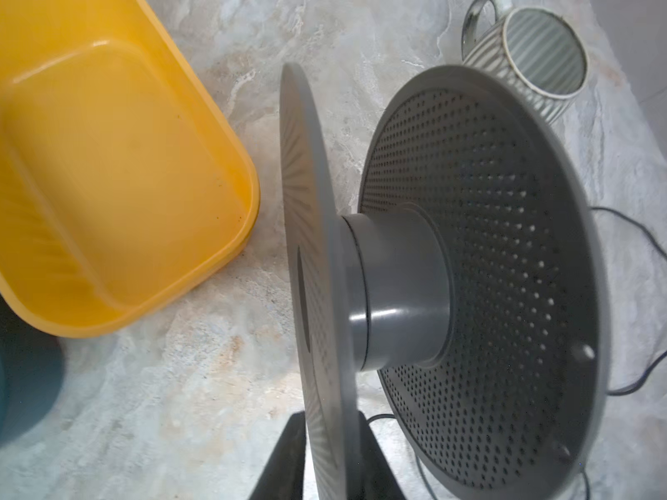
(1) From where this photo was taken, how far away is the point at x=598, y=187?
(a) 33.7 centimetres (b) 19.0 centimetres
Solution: a
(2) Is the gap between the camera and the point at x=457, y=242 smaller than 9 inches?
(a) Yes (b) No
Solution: a
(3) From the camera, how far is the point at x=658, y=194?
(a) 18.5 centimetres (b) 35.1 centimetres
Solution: b
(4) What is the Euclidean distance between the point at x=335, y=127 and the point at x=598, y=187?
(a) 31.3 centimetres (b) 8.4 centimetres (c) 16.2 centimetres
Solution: a
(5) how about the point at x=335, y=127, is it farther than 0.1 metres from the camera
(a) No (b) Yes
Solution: b
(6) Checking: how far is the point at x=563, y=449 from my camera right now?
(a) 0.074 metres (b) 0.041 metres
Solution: a
